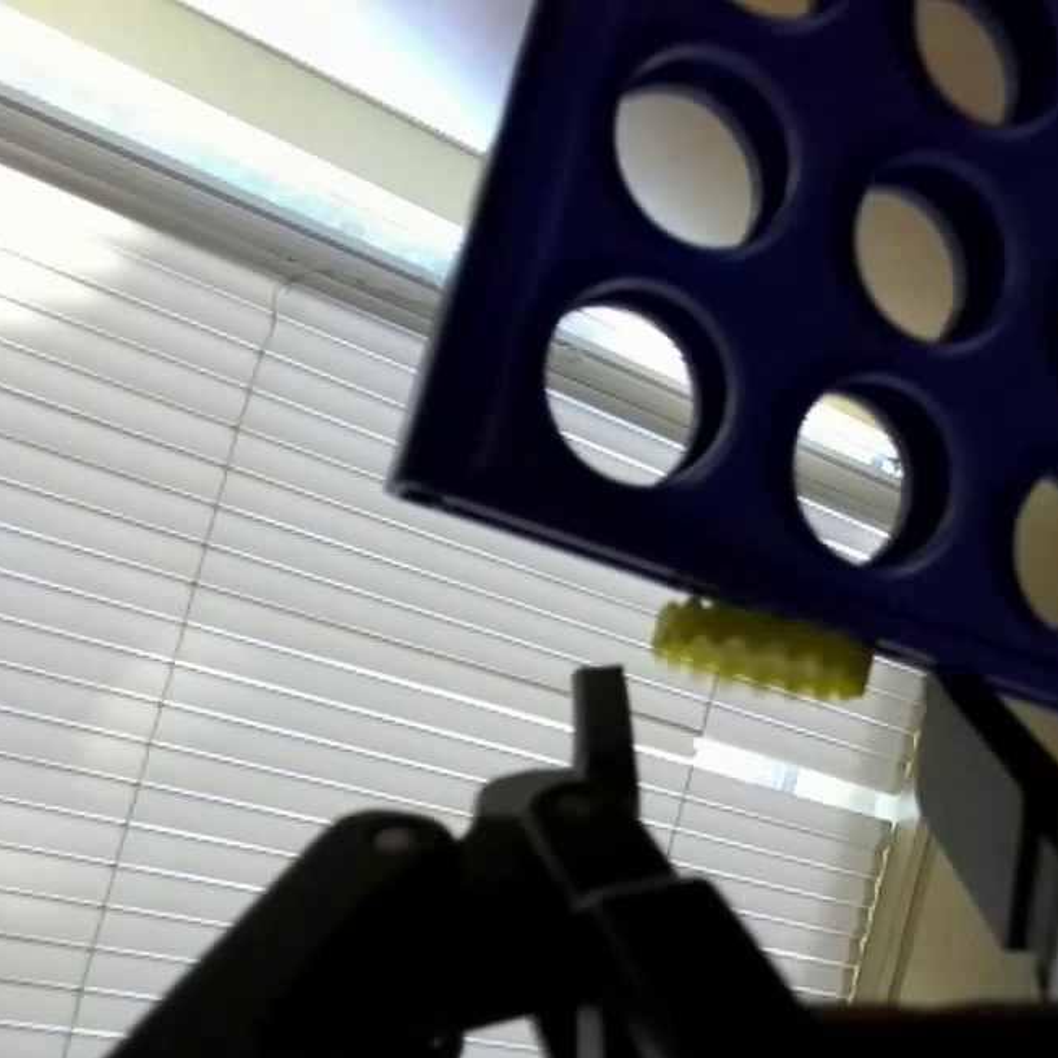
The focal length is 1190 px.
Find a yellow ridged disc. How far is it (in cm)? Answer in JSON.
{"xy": [762, 650], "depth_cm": 15.8}
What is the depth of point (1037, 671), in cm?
16.4
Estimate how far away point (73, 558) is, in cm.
59.8
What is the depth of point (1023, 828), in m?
0.132
